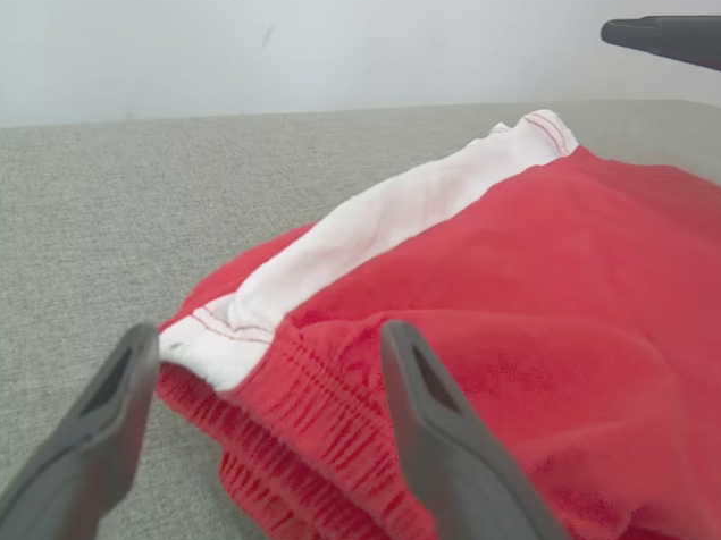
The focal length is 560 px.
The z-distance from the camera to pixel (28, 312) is 16.7 centimetres.
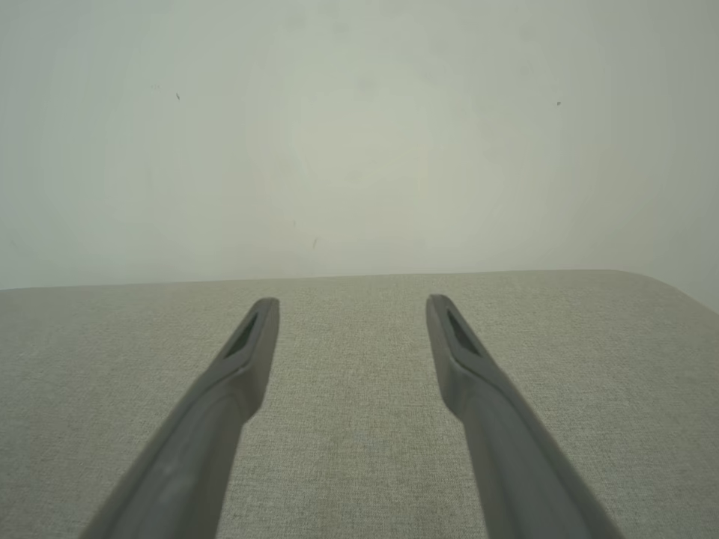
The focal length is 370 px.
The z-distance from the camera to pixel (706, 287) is 59.9 centimetres.
